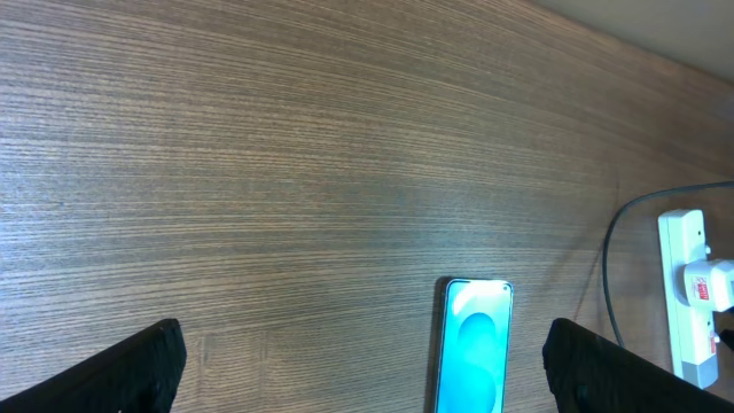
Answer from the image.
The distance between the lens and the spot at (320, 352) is 25.6cm.
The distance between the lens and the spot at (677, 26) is 40.6cm.
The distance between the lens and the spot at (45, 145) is 19.4cm.
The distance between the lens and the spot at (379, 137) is 28.0cm.
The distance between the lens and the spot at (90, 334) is 20.0cm.
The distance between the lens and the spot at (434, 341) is 29.6cm.
